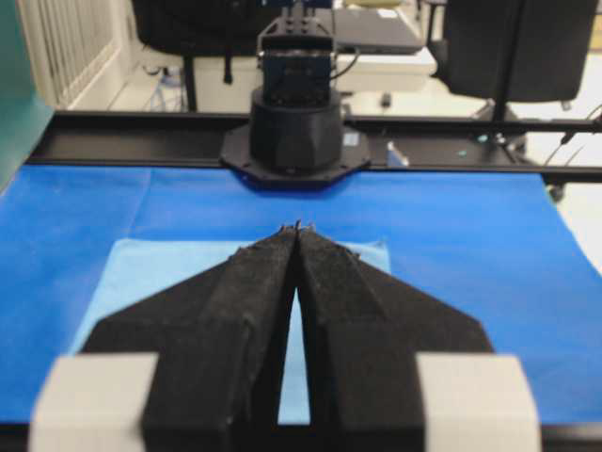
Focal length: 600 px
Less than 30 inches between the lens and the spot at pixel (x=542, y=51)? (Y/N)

N

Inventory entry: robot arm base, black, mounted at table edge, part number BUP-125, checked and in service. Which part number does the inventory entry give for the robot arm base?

The part number given for the robot arm base is BUP-125.

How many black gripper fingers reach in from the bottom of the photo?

Two

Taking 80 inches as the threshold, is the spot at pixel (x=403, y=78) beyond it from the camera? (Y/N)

N

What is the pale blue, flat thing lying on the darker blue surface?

A cloth or towel

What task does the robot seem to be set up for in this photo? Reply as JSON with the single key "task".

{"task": "handling or folding a cloth"}

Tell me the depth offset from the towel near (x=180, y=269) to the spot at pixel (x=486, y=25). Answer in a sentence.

With the towel near (x=180, y=269) set to zero depth, the spot at pixel (x=486, y=25) sits at 42.1 inches.

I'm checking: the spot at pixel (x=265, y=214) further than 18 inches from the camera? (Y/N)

Y

